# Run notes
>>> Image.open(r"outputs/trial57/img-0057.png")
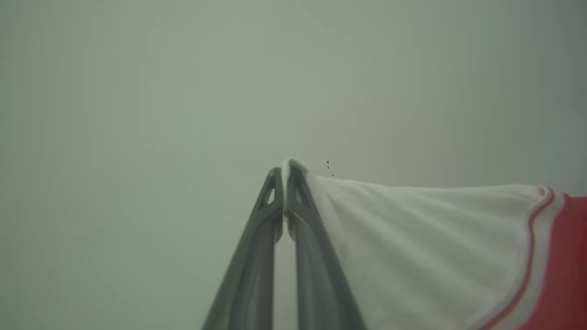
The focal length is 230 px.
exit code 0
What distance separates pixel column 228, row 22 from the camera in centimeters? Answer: 48.9 centimeters
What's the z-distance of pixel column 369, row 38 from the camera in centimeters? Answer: 52.4 centimeters
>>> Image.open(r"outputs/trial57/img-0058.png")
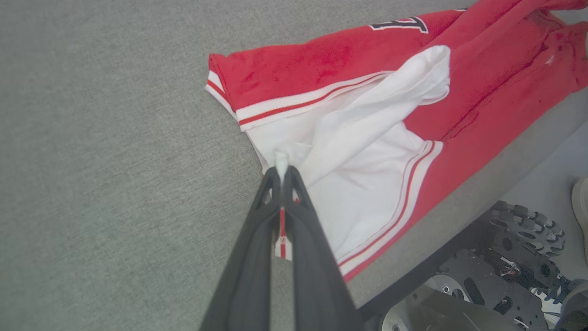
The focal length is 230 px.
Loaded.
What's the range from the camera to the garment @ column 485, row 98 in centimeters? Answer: 22.8 centimeters
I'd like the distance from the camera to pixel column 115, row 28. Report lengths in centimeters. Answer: 19.2 centimeters
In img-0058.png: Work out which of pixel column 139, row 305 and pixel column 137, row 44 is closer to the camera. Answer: pixel column 139, row 305
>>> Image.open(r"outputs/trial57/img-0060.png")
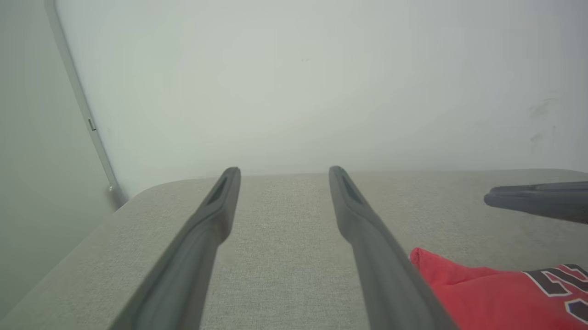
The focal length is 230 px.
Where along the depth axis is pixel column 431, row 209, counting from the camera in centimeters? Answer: 37.3 centimeters
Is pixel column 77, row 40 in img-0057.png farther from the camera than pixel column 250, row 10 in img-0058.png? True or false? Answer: true
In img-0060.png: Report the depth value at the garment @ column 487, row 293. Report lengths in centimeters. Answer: 21.2 centimeters
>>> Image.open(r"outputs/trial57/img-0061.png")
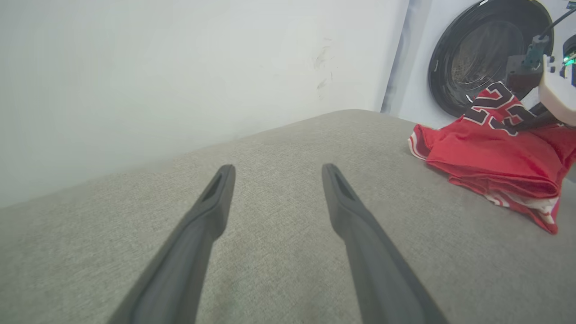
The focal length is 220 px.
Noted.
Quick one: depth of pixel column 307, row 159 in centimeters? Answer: 32.3 centimeters
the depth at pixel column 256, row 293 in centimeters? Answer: 15.2 centimeters
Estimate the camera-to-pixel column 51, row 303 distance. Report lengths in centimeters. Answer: 13.4 centimeters
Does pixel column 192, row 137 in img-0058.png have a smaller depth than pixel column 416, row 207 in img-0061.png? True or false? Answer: true
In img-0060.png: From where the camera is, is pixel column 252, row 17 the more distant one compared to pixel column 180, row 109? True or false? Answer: false
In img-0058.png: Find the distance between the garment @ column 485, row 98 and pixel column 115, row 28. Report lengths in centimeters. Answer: 35.8 centimeters
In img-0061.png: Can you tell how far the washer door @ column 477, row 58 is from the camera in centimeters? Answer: 85.5 centimeters
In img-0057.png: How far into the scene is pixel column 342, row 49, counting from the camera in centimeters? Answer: 52.2 centimeters
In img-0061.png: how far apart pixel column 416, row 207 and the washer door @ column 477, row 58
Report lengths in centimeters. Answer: 97.3 centimeters
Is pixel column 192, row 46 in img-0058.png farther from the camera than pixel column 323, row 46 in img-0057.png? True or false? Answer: false
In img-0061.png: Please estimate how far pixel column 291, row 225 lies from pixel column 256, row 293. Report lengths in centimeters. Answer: 6.9 centimeters
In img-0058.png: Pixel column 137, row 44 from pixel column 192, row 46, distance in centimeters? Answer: 4.7 centimeters
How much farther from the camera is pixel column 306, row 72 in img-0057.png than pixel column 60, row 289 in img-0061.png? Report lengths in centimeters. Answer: 36.7 centimeters
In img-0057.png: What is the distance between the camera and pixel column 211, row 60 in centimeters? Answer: 47.6 centimeters
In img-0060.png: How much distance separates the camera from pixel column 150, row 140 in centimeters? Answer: 72.0 centimeters
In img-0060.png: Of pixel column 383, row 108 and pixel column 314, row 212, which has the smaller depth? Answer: pixel column 314, row 212
